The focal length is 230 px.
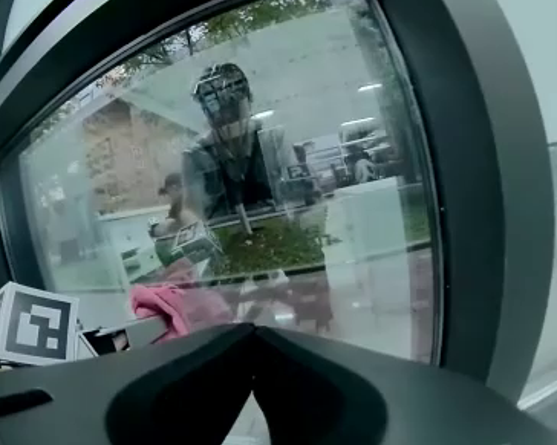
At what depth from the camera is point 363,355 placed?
7.5 cm

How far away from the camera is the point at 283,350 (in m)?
0.085

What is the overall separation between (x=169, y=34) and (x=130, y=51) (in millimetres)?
67

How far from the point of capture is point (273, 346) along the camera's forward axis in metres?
0.090

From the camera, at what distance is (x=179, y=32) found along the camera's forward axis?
0.835ft

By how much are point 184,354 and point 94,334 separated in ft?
0.685

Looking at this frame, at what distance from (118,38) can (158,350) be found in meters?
0.383

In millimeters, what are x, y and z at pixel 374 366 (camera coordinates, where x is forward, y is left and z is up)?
(67, -32, -47)

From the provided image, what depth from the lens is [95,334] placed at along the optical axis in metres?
0.186

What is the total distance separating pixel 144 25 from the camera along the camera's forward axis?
217 millimetres

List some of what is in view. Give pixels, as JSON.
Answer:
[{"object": "cloth", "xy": [176, 305]}, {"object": "glass", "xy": [231, 146]}]

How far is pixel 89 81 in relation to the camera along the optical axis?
0.916ft

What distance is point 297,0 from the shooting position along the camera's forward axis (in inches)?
9.66

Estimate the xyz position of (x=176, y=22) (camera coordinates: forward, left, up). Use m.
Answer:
(0.232, 0.135, 0.275)
